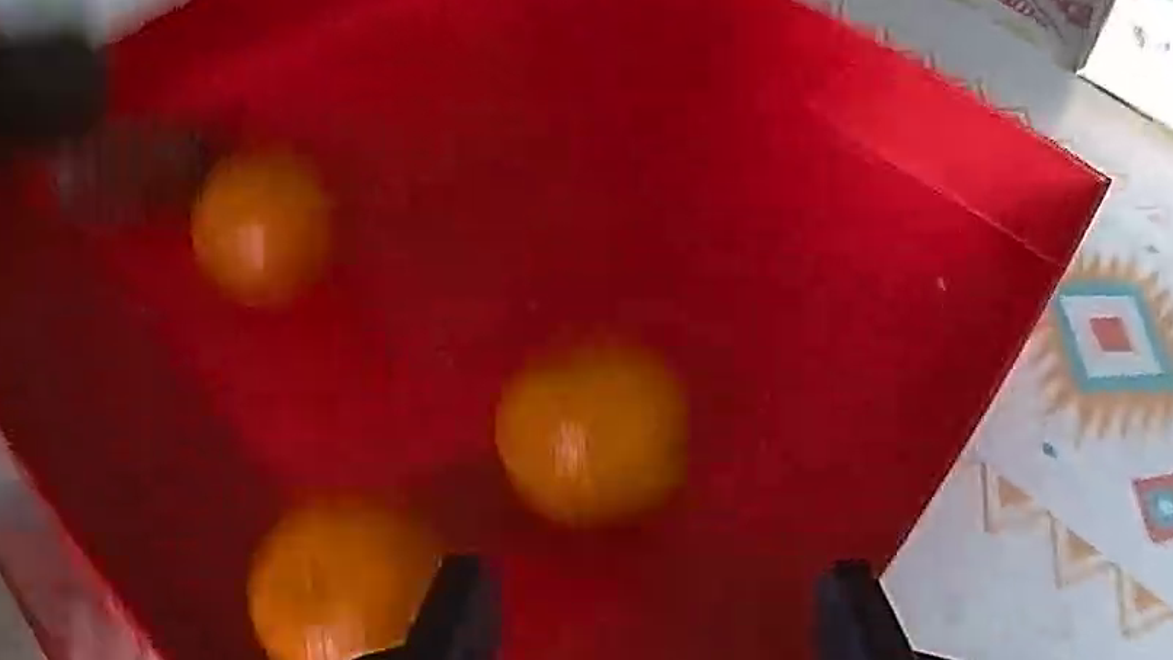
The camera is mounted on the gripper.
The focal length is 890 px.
The z-distance from the camera to the red tray is 244 millimeters.
The orange at [595, 419] is approximately 34 millimeters in width.
Looking through the camera, the orange at [595, 419] is about 150 millimeters away.
